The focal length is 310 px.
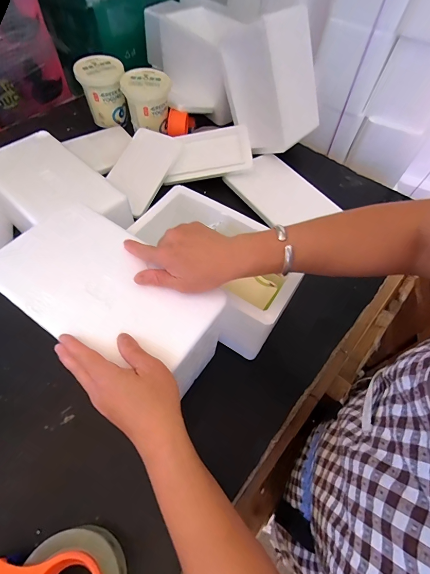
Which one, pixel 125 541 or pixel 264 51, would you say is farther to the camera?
pixel 264 51

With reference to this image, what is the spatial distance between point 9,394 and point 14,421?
0.044 metres

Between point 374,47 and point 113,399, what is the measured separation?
0.877 meters

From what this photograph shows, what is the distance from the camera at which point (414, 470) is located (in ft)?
0.666

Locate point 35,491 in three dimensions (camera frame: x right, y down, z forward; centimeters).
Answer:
(-24.8, 28.1, 42.1)

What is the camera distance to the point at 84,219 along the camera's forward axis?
432mm

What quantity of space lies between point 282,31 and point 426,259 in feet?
1.933

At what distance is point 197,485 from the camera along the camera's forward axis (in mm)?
258

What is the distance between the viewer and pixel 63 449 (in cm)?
44.3

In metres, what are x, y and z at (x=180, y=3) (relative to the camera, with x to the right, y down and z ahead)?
(-0.118, -0.959, 1.035)

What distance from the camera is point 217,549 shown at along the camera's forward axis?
24.6cm

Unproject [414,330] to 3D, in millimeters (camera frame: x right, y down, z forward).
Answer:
(589, 127, 901)

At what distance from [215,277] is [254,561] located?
260mm

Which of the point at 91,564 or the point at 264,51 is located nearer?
the point at 91,564

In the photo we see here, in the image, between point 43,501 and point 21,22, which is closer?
point 43,501

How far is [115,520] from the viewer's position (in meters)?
0.404

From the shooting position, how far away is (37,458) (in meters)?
0.442

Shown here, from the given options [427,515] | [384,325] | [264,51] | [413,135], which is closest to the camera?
[427,515]

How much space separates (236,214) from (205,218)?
5.1 cm

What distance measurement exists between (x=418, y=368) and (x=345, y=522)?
13.9cm

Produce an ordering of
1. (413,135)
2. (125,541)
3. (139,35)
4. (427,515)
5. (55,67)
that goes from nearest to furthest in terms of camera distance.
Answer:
(427,515)
(125,541)
(413,135)
(55,67)
(139,35)

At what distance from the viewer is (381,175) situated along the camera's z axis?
964 mm

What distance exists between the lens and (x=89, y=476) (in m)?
0.426
